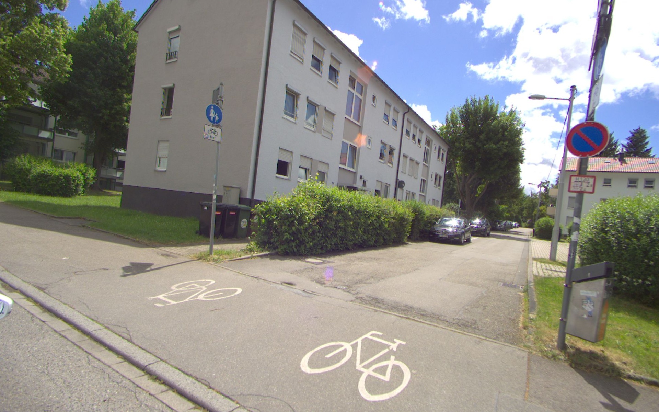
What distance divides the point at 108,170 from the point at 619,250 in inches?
1708

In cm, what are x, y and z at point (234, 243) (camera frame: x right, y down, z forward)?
(-286, 80, 1003)

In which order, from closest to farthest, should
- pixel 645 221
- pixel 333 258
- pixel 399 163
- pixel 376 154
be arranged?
pixel 645 221
pixel 333 258
pixel 376 154
pixel 399 163

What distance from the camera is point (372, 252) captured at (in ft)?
38.1

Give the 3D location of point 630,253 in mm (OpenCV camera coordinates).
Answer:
(5406, 665, 6116)

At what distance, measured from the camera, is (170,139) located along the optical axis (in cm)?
1610

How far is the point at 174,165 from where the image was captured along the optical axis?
51.9ft

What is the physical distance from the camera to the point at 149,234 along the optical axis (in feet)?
29.4

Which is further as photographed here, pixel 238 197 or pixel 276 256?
pixel 238 197

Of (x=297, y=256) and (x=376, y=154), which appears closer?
(x=297, y=256)

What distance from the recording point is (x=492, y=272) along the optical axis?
9.68 m

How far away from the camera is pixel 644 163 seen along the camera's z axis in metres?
42.8

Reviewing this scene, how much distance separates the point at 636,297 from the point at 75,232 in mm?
12518

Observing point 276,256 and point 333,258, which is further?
point 333,258

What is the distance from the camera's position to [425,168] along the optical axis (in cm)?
3176

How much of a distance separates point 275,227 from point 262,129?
5566 millimetres

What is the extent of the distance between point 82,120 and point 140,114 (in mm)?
12335

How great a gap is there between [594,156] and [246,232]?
955 centimetres

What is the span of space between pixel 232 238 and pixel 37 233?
15.5 ft

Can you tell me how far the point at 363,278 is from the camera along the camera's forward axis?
7.04 metres

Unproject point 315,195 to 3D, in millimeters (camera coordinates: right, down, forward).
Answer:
(-459, -577, 10387)

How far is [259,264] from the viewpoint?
744 centimetres

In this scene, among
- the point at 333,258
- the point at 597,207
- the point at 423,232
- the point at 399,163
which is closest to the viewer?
the point at 597,207
